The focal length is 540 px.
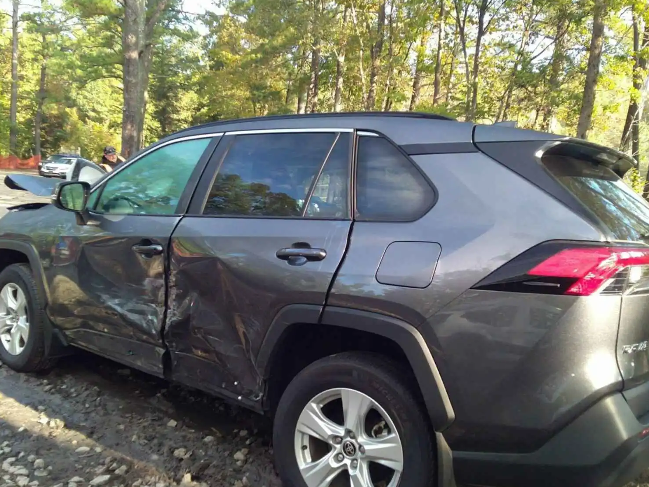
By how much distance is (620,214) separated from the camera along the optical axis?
2.19 metres

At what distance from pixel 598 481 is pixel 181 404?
2.65 m

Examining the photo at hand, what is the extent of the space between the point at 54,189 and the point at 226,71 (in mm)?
27224

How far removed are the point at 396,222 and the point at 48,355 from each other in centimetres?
291

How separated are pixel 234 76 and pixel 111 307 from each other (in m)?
27.0

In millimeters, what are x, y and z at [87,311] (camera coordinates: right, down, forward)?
(-1532, 443, 3502)

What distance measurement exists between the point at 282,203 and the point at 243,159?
45 centimetres

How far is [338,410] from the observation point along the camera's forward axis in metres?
2.41

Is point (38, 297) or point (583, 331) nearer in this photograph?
point (583, 331)

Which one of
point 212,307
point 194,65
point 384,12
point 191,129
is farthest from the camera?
point 194,65

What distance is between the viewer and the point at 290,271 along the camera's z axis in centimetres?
246

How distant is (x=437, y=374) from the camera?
2.04 metres

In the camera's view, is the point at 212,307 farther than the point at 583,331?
Yes

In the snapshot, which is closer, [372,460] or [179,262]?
[372,460]

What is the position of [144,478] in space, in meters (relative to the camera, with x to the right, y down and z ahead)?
(-0.94, 1.22, 2.77)

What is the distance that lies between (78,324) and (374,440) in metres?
2.31

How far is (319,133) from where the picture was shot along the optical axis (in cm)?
274

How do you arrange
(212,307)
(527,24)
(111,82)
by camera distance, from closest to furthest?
(212,307)
(527,24)
(111,82)

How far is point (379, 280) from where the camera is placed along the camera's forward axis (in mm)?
2184

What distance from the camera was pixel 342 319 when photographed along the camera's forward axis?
2.27 meters

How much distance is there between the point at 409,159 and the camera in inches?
93.2

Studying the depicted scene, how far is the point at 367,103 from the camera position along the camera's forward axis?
20.4 metres

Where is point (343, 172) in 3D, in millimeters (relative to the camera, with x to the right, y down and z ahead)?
(91, -333, 2573)
